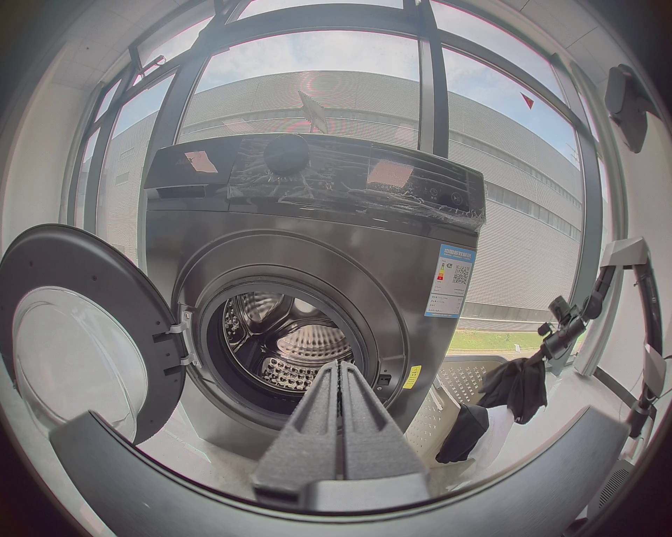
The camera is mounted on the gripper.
### If you measured straight from point (450, 284) to point (172, 266) with a ruler, what would you get? (Unit: inches)
Just about 18.2 in.

### Please report the distance between the lens and point (313, 237). (Unit: inches)
Roughly 9.3 in.

### For point (300, 121) and point (172, 266), whose distance to the camera is larger?
Point (300, 121) is further away.

### Checking: how far is point (478, 178) from point (422, 230)? (Unit: inches)
Just about 5.3 in.

### is point (478, 178) further away than 20 in from cam
True or false?
False.

### Check whether the distance from the camera to point (450, 284) is below 20 in. True or false?
True.

### Tell me the distance from the viewpoint to point (425, 318). (Unit: inches)
Somewhere near 10.0 in.

